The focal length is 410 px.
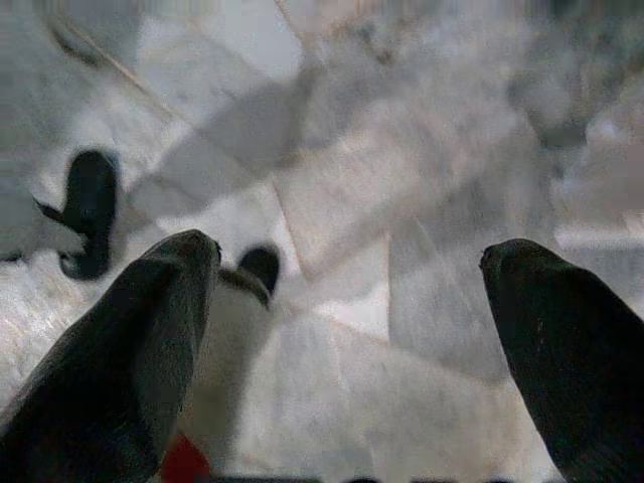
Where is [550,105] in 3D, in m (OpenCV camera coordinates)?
(0.351, -0.203, 0.623)

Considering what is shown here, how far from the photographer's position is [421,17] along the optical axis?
613 mm

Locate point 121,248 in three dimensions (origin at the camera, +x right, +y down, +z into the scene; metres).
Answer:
(-0.302, 0.017, 0.606)

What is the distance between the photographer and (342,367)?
2.066 feet

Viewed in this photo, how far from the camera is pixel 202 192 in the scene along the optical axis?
612 mm

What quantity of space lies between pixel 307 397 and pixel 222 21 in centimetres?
58.5

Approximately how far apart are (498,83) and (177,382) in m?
0.672

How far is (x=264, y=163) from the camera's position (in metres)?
0.615

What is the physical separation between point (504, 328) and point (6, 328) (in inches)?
28.66

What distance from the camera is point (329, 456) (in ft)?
2.096

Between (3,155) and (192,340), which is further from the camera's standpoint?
(3,155)

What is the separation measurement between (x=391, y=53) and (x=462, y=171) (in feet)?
0.684

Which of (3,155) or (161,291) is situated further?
(3,155)

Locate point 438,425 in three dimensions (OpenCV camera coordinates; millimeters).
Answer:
(182, 299, 642)

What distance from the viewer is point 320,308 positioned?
0.625m

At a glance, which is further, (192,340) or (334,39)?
(334,39)

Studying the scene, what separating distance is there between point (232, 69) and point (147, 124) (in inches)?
5.94

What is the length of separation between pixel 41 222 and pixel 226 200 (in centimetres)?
24.1

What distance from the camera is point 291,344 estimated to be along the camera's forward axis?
62.5 centimetres

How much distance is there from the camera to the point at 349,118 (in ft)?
2.023

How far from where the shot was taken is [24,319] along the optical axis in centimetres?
59.9
